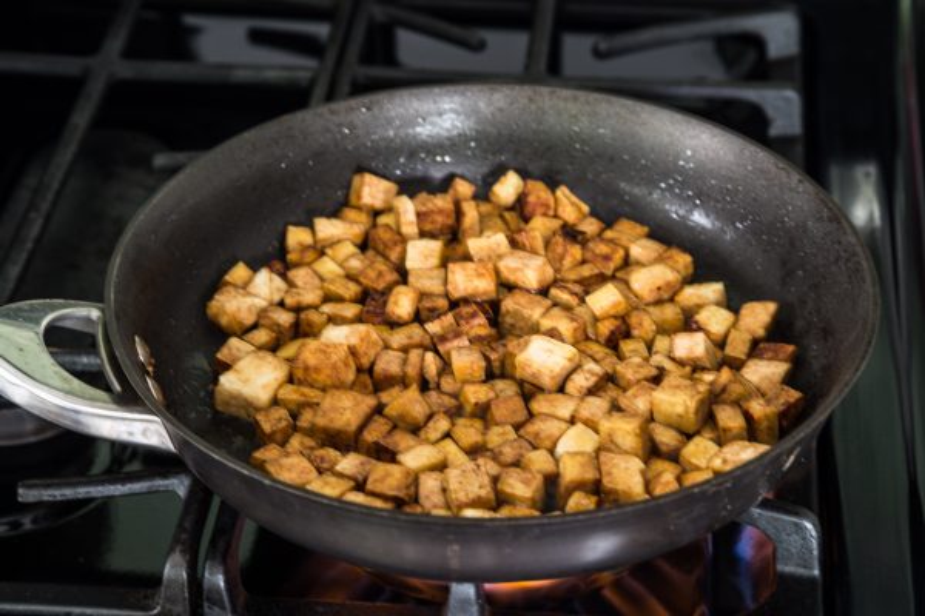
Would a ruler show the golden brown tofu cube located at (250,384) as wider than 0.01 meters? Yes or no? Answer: Yes.
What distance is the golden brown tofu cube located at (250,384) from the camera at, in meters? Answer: Approx. 0.746 meters.
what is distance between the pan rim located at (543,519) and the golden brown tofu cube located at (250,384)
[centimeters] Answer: Approx. 18.3 centimeters.
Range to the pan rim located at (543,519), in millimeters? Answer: Approx. 610 millimeters.
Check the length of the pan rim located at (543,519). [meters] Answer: Approx. 0.275 meters.
